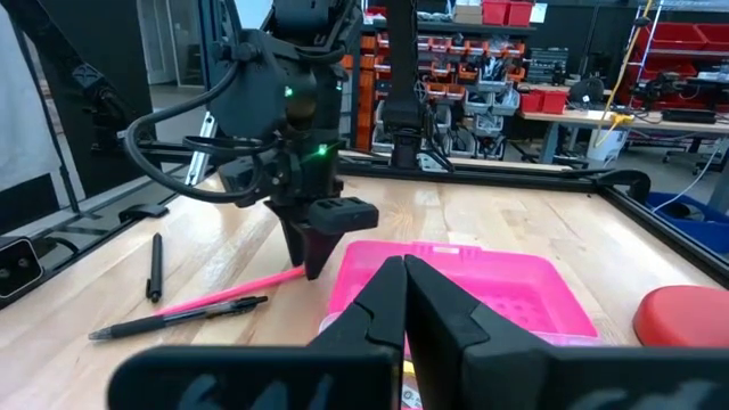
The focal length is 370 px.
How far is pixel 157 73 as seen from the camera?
4.18m

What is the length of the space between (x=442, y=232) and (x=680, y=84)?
2852mm

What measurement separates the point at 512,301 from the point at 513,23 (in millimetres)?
1903

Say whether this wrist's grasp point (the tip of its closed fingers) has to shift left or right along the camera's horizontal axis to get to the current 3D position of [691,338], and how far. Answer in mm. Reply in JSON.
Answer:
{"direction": "right", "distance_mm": 246}

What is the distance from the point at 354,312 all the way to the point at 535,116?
7.114 feet

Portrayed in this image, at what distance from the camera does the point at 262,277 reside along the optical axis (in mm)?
386

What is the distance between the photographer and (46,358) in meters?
0.28

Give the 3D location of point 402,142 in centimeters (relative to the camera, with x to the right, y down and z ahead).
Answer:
(6.6, -11.9, 69.4)

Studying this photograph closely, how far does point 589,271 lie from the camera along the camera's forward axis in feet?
1.40

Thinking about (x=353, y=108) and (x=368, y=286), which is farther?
(x=353, y=108)

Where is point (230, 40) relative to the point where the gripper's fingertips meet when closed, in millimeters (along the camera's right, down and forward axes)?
(-109, -139, 157)

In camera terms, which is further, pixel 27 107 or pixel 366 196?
pixel 27 107

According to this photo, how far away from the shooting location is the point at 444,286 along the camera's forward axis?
0.08 meters

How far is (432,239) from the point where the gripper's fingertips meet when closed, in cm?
37.9

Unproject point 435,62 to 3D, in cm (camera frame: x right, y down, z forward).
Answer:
(37.4, -78.9, 201.6)

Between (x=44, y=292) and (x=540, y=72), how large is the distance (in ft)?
12.50

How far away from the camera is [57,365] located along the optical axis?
0.27m

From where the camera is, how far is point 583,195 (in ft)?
2.15

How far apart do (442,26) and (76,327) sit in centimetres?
199.4

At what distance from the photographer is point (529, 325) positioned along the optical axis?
0.33 m

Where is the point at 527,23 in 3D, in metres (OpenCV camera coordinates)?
(0.810, -0.924, 1.853)

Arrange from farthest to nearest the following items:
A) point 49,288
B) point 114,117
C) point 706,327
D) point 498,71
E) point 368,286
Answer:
point 498,71
point 114,117
point 49,288
point 706,327
point 368,286

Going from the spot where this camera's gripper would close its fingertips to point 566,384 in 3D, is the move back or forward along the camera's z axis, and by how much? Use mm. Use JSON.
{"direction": "back", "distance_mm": 73}

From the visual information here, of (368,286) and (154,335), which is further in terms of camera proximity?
(154,335)

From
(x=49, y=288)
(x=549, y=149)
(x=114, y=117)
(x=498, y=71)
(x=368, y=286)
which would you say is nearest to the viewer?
(x=368, y=286)

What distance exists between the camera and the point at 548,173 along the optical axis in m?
0.71

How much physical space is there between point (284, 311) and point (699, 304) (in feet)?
1.23
